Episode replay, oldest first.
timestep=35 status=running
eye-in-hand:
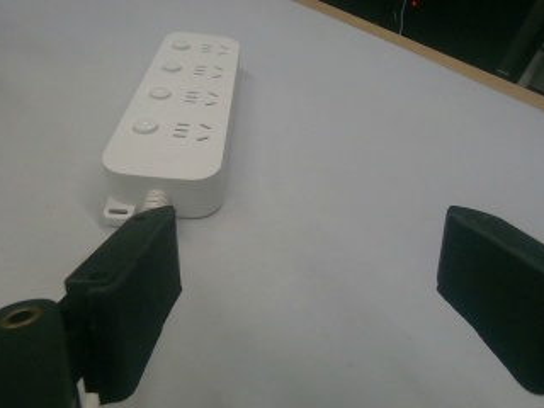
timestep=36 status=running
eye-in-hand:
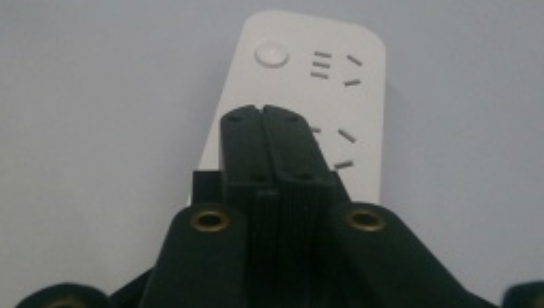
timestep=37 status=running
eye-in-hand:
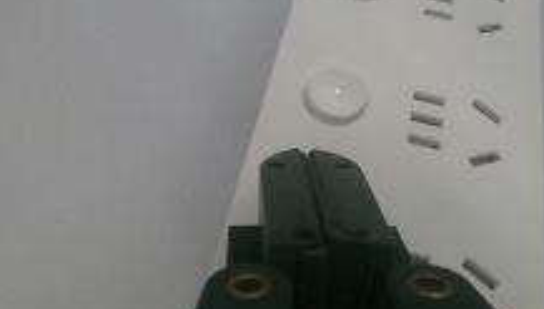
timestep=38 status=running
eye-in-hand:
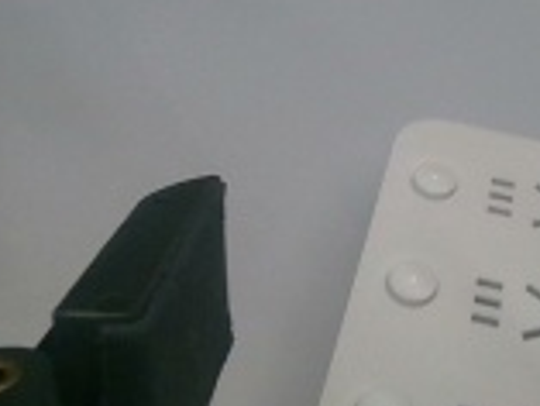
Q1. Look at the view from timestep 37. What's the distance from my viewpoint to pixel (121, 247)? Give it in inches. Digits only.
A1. 5.5

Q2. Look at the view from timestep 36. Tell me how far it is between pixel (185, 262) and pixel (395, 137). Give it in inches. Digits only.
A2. 7.4

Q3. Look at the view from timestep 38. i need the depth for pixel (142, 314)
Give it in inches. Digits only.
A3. 2.8

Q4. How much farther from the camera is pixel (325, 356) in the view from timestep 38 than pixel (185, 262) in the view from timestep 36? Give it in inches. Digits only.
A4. 6.9

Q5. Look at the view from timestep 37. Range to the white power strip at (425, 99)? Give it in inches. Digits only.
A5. 5.4

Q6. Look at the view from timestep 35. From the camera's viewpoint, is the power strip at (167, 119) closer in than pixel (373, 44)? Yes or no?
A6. Yes.

